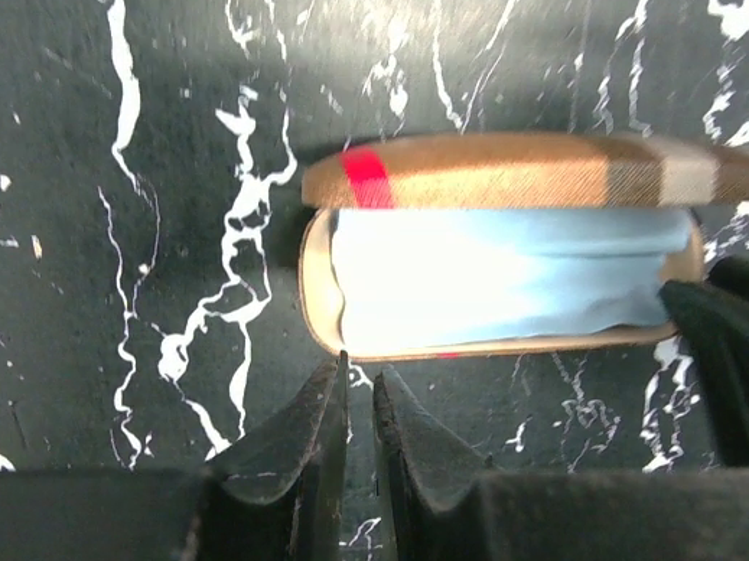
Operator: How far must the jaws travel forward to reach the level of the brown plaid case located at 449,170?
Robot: Something like 3 cm.
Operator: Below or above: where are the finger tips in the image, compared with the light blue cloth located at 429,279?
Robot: The finger tips appear below the light blue cloth located at 429,279 in the image.
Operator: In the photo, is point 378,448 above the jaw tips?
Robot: No.
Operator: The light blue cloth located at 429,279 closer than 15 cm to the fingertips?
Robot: Yes
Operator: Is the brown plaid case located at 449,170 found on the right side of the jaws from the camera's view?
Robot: Yes
